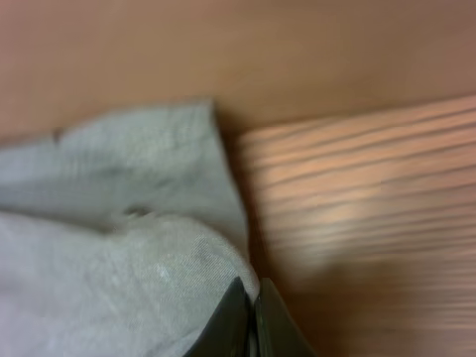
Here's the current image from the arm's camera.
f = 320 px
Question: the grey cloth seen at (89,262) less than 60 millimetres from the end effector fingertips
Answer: no

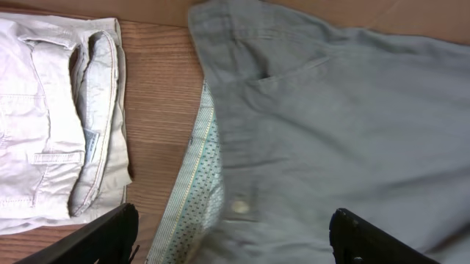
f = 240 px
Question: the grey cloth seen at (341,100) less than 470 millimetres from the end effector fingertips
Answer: yes

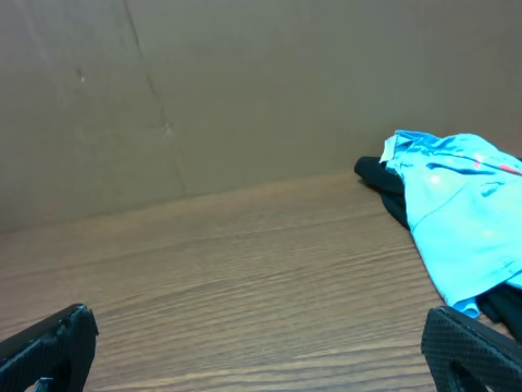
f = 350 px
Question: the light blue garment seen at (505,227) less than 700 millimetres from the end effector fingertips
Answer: yes

